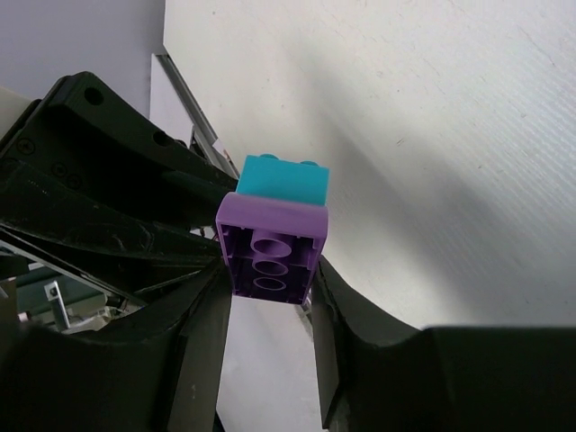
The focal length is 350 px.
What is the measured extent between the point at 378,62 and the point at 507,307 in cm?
17.9

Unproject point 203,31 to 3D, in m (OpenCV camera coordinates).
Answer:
(-0.108, -0.243, 0.446)

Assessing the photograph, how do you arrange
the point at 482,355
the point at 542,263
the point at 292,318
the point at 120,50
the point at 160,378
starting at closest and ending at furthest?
the point at 482,355
the point at 160,378
the point at 542,263
the point at 292,318
the point at 120,50

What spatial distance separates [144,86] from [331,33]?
514mm

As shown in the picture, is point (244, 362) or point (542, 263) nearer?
point (542, 263)

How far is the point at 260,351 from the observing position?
53.6cm

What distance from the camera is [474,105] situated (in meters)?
0.197

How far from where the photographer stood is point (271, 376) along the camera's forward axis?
52.5cm

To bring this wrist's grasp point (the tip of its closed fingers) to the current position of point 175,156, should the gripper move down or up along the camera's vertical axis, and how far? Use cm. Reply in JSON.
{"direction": "up", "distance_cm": 4.8}

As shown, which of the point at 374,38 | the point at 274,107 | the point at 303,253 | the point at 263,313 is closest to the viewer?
the point at 303,253

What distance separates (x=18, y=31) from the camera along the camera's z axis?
1.660 ft

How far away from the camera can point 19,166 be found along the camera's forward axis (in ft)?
0.417

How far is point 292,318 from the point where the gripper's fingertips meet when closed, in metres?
0.296

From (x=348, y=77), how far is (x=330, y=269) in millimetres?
195

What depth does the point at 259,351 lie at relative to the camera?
0.539 m

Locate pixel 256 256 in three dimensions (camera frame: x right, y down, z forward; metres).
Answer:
(-0.011, 0.012, 0.124)

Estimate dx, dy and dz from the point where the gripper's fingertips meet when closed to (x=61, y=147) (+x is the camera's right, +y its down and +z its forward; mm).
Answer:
(-92, -49, 2)

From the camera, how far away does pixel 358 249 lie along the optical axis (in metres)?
0.306

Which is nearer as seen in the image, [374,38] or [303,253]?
[303,253]

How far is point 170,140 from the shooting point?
0.557 ft

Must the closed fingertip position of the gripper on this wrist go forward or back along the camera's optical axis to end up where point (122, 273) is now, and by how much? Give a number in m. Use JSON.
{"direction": "forward", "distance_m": 0.020}

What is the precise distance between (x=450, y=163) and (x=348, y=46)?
11.8cm

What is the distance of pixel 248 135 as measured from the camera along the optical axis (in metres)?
0.414

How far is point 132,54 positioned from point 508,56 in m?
0.612

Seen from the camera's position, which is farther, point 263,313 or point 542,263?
point 263,313

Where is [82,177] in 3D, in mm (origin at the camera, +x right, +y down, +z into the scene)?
(-94, -20, 159)

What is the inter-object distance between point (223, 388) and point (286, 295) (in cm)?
71.6
